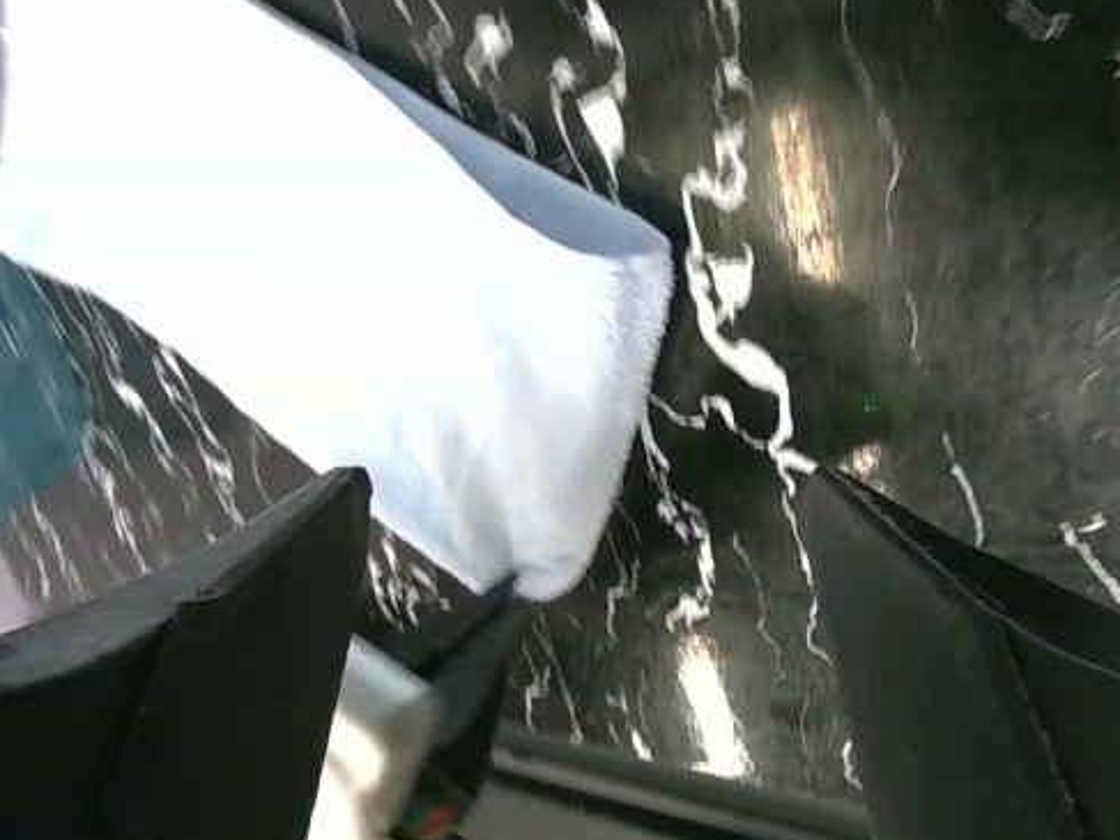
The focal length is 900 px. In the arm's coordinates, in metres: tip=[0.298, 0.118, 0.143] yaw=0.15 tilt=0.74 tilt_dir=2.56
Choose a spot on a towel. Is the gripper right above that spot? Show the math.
Towel: at (435, 316)
Going straight down, the gripper lands at: (856, 278)
Offset right in the image: about -0.152 m
Offset up in the image: about -0.038 m
Image right, in the arm's axes = (cos(yaw), sin(yaw)) = (cos(0.15), sin(0.15)) = (0.989, 0.149)
Image up, in the arm's axes = (-sin(yaw), cos(yaw)) = (-0.149, 0.989)
Move = offset right * image right + offset up * image up = -0.152 * (0.989, 0.149) + (-0.038) * (-0.149, 0.989) = (-0.145, -0.060) m
Goal = tip + move = (0.298, 0.118) + (-0.145, -0.060) = (0.153, 0.058) m
Distance to move = sqrt((-0.145)^2 + (-0.060)^2) = 0.157 m
Lined up (within 0.02 m)? 0.157 >= 0.02, so no
